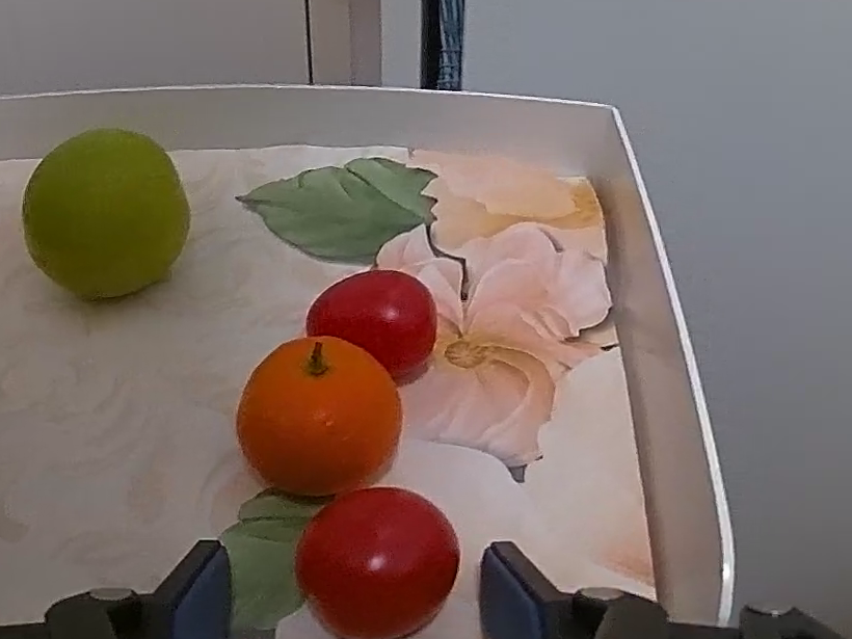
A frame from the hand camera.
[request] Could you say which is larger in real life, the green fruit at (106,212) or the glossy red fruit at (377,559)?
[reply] the green fruit
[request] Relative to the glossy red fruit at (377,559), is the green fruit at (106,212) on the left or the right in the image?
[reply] left
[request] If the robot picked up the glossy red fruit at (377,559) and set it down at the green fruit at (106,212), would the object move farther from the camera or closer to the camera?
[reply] farther
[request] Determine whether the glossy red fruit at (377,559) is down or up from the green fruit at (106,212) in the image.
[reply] down
